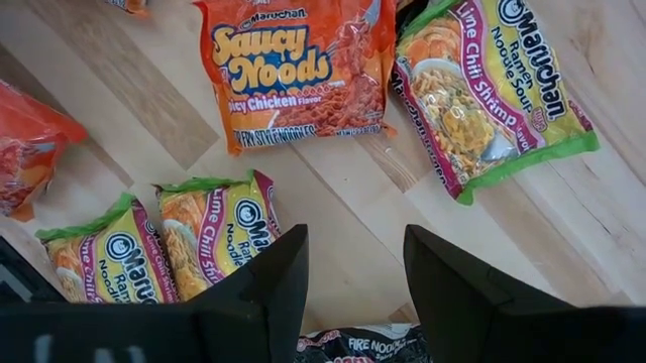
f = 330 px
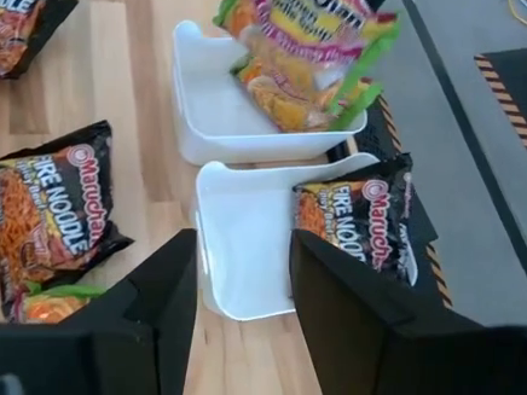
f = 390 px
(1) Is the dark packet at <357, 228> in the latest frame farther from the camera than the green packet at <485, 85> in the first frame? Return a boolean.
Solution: True
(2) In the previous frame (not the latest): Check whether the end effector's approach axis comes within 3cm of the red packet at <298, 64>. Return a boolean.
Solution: False
